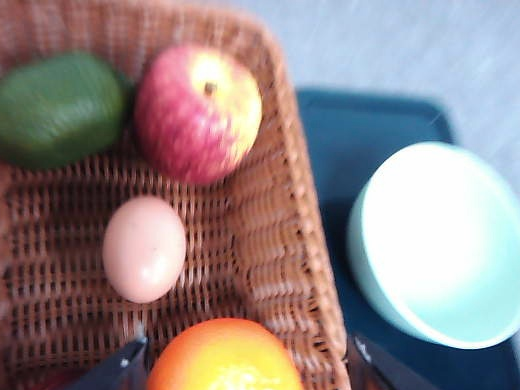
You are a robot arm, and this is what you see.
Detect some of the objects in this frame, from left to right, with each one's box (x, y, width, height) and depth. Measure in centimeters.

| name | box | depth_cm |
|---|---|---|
| brown egg | [102, 196, 84, 107] | 23.5 |
| red yellow apple | [134, 45, 128, 140] | 23.3 |

